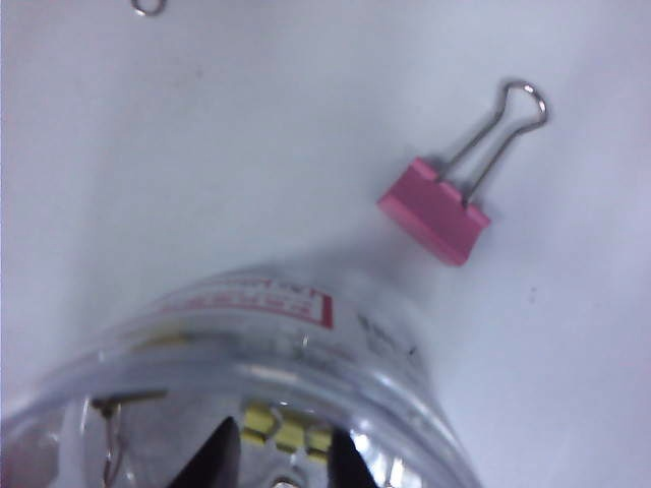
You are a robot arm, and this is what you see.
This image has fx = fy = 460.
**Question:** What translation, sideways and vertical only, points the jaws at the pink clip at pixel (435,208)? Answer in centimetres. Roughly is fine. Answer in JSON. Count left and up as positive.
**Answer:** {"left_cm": -3, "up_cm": 3}

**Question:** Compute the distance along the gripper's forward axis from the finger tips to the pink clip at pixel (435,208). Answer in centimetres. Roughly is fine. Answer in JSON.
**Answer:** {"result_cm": 4}

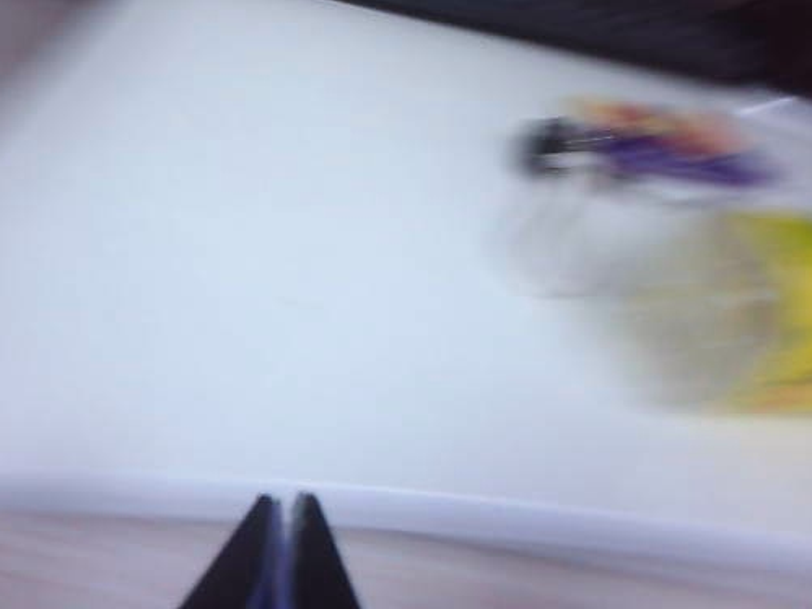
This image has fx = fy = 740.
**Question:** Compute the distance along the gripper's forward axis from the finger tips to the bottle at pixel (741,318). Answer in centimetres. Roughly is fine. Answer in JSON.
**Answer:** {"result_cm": 11}

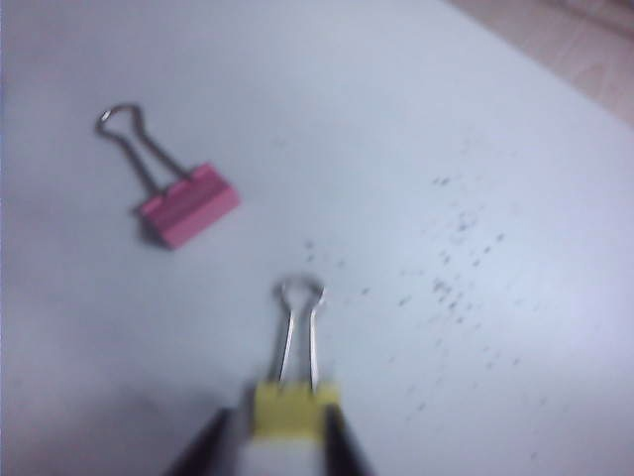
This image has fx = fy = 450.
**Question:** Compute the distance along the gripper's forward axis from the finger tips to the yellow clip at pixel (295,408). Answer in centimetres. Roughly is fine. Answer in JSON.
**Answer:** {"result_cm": 3}

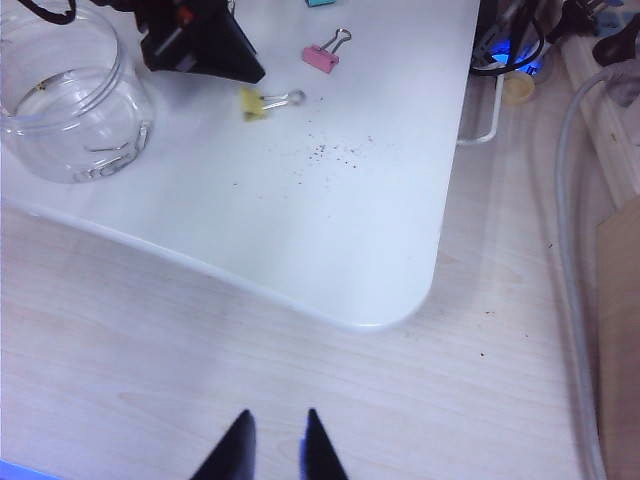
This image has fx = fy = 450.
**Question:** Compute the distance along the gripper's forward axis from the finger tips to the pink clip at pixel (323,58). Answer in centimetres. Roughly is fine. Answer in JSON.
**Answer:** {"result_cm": 32}

